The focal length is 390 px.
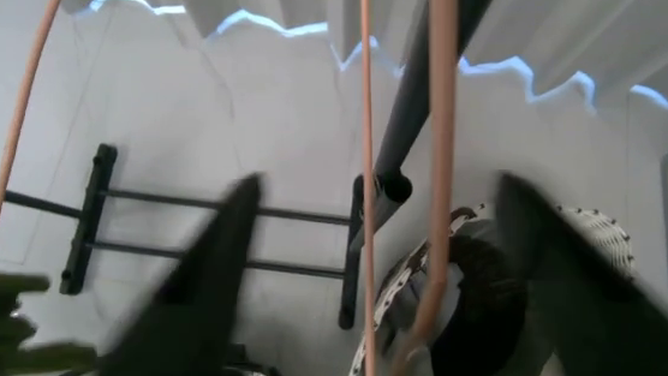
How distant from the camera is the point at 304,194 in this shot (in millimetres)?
1085

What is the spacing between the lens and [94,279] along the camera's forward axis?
104.8 cm

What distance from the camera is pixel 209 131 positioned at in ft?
3.695

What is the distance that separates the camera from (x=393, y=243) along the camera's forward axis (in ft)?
3.445

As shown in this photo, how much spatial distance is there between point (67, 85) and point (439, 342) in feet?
4.156

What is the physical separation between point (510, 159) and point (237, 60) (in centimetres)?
85.0

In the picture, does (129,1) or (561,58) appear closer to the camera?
(561,58)

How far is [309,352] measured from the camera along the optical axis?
996 mm

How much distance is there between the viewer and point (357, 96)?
3.754 ft

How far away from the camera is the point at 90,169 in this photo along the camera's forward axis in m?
1.108

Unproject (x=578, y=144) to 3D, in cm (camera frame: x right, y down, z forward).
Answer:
(71.9, -12.8, 111.4)

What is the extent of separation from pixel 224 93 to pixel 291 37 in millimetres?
263

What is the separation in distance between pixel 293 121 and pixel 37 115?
737 mm

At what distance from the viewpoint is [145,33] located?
1191 mm

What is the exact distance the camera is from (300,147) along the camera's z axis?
1.113 m

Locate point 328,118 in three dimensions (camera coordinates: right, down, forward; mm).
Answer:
(-16, -202, 1131)

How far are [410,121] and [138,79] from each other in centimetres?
116.5

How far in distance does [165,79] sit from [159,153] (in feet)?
0.734

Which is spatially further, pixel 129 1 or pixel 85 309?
pixel 129 1

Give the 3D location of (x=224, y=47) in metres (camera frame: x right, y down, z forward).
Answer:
(-0.330, -0.421, 1.180)
